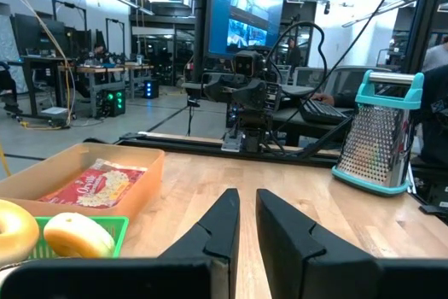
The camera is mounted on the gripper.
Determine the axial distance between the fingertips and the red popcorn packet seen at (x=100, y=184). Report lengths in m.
0.319 m

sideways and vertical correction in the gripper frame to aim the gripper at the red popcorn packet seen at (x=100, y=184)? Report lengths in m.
Left 0.214 m; down 0.157 m

